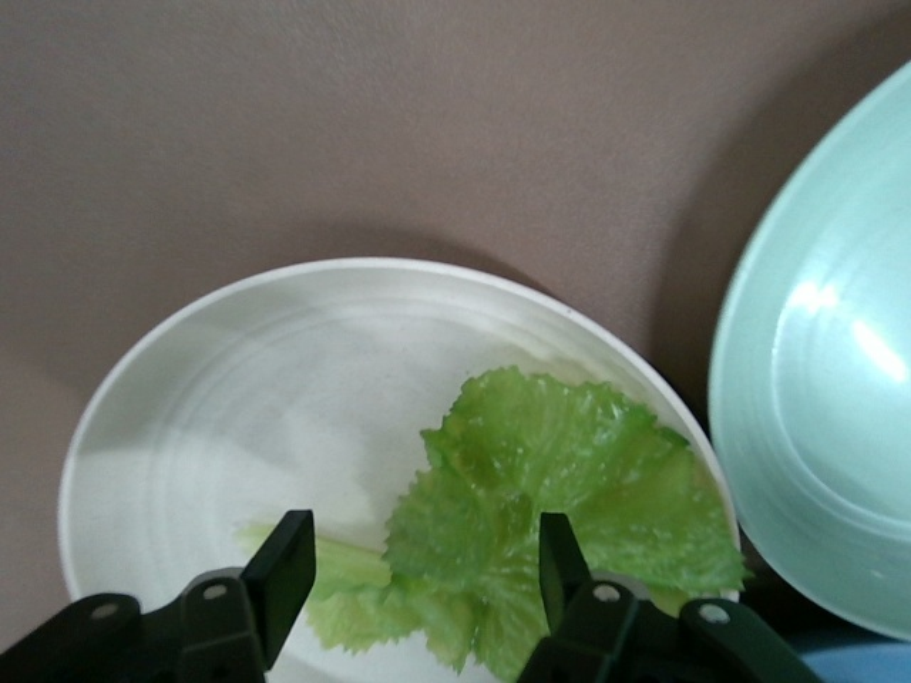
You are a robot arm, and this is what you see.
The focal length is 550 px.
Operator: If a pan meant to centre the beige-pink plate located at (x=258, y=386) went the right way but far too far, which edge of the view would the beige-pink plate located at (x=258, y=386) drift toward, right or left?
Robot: right
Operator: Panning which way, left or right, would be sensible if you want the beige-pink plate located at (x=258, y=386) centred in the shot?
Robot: left
